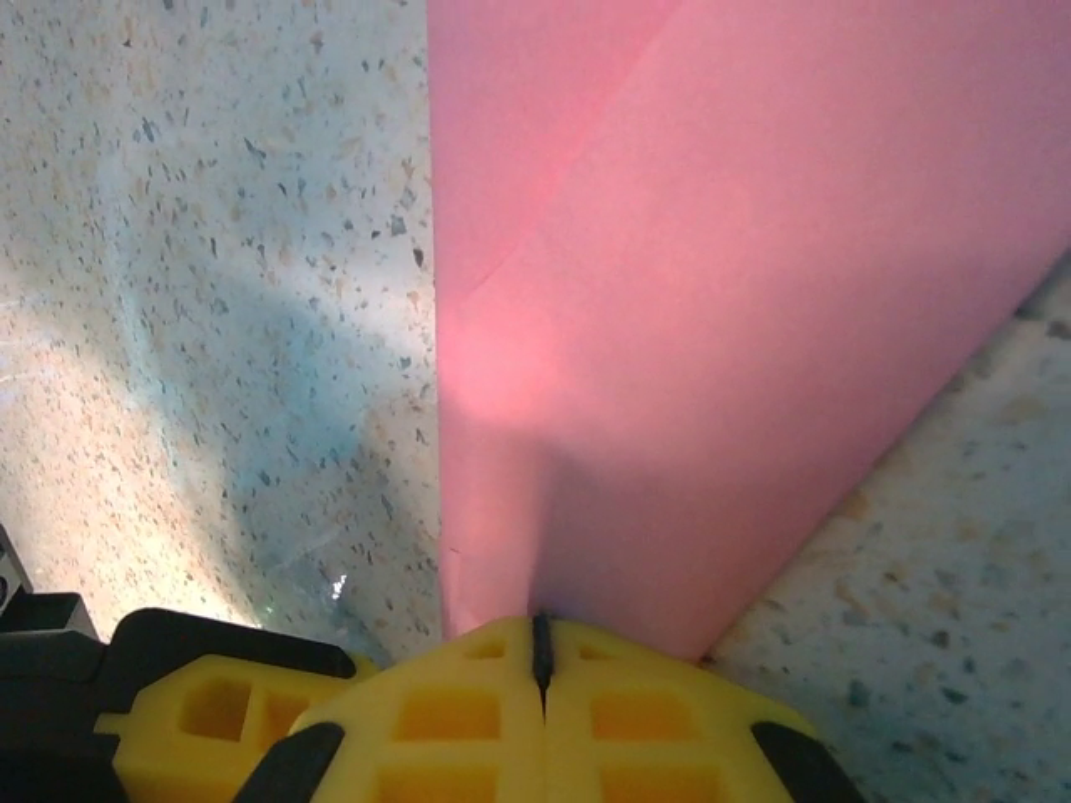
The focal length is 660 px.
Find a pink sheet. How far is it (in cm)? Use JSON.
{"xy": [733, 226], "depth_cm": 6.0}
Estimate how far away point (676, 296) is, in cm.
6.6
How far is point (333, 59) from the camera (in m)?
0.09
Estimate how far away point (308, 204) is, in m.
0.10
